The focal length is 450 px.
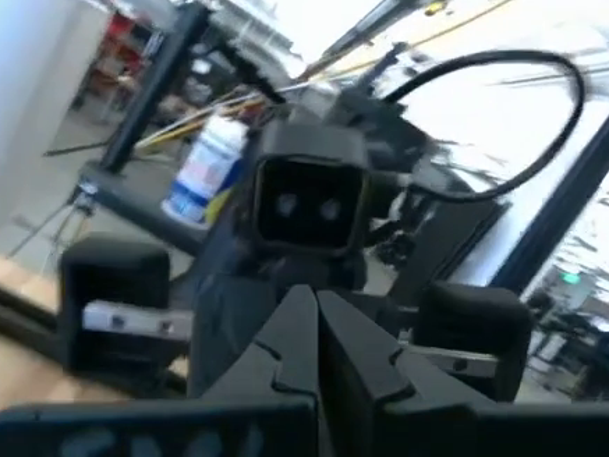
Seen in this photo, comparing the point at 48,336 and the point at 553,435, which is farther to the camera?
the point at 48,336

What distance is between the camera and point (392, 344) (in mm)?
77

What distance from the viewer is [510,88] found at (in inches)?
166.99

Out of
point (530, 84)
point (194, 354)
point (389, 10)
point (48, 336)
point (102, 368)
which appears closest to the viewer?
point (194, 354)

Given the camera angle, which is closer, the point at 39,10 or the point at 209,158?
the point at 39,10

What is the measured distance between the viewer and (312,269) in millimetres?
190

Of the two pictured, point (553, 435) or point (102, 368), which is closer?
point (553, 435)

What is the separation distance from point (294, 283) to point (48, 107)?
33.5 cm

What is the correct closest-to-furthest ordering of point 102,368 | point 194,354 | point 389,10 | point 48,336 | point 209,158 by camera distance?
point 194,354, point 102,368, point 48,336, point 209,158, point 389,10

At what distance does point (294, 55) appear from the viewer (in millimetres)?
4197

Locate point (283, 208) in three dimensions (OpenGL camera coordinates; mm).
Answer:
(-9, 8, -182)

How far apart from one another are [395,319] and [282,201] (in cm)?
6.4

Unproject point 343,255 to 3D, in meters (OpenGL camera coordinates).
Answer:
(0.016, -0.011, -0.190)

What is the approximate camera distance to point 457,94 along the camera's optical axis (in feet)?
14.466

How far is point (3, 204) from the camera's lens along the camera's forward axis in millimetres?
415

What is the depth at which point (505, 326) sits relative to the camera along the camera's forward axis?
0.185 m

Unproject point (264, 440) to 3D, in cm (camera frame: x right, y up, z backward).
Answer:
(-0.3, -1.7, -3.6)

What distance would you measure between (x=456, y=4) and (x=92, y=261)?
4041mm

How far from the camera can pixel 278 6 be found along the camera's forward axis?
13.622 ft

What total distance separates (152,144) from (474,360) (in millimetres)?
948

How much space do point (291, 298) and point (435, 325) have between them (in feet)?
0.365

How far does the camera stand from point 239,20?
4.246 metres
